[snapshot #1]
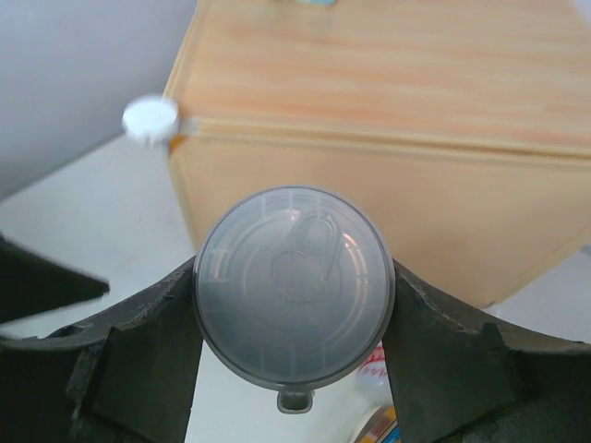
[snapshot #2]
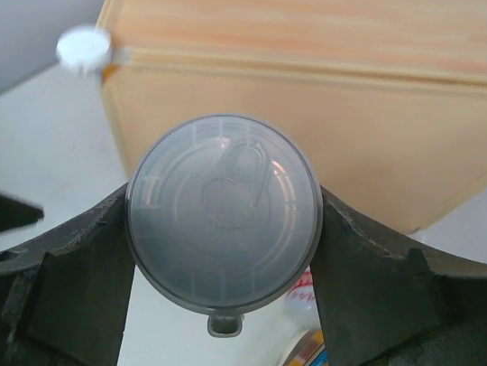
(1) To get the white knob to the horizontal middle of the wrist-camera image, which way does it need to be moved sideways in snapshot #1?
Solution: right
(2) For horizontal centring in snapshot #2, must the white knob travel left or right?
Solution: right
